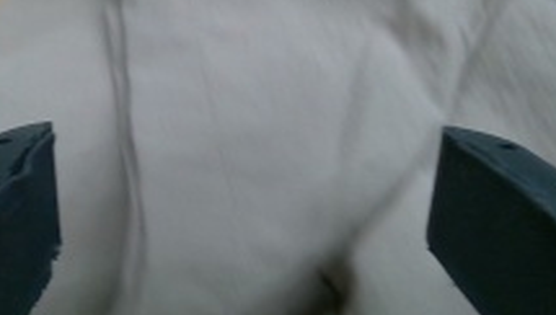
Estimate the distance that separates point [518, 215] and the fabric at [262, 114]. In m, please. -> 0.095 m
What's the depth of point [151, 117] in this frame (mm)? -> 159 mm
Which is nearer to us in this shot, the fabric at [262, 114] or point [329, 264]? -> point [329, 264]
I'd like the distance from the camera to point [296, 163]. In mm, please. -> 162 mm
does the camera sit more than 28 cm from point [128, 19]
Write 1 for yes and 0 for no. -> 0
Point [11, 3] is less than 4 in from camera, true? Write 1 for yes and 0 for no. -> 0
